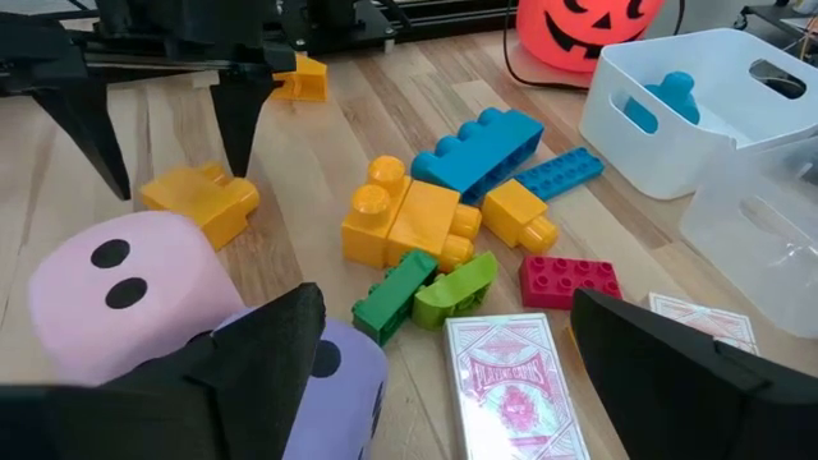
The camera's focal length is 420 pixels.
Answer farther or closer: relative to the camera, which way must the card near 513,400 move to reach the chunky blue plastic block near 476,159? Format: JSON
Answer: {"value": "farther"}
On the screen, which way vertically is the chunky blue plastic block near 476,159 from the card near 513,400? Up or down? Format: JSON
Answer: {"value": "up"}
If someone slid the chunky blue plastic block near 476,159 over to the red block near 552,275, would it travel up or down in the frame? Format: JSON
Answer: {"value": "down"}
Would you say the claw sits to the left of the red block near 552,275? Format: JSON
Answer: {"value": true}
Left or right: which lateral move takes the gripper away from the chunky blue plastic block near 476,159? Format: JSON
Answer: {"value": "left"}
